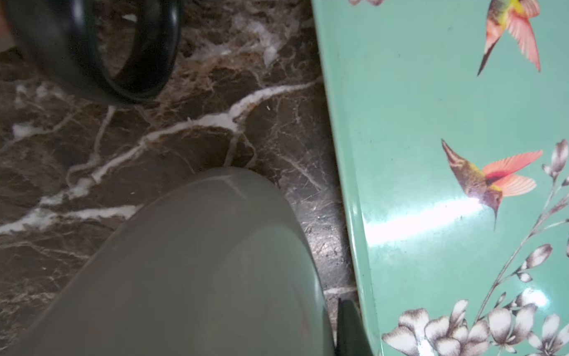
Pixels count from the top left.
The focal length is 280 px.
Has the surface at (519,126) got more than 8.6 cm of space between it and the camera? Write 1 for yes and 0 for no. 1
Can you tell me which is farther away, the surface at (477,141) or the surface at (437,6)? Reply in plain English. Given the surface at (477,141) and the surface at (437,6), the farther one from the lens is the surface at (477,141).
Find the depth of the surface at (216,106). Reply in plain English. The range from the camera to the surface at (216,106) is 14.2 cm.
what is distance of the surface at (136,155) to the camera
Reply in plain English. The depth of the surface at (136,155) is 14.8 cm.
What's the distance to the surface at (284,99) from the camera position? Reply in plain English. The z-distance from the camera to the surface at (284,99) is 14.1 cm.
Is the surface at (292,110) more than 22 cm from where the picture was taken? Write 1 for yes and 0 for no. 0
